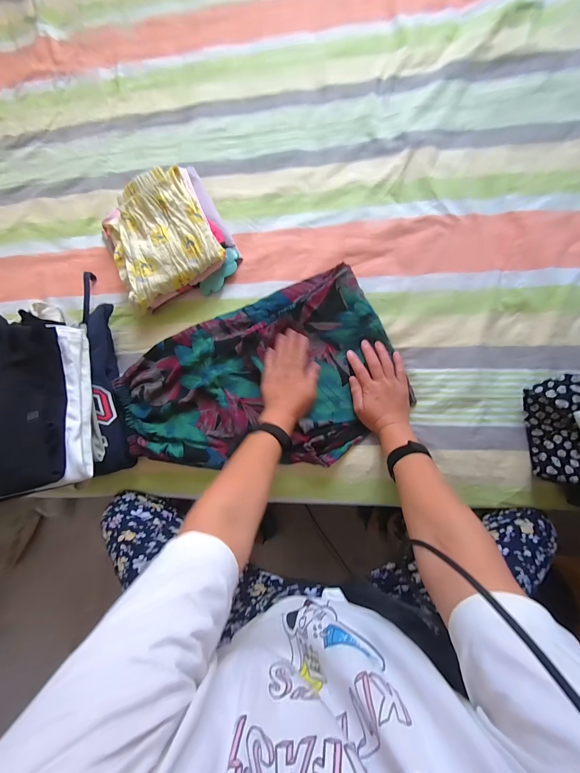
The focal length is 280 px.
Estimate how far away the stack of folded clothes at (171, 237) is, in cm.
56.6
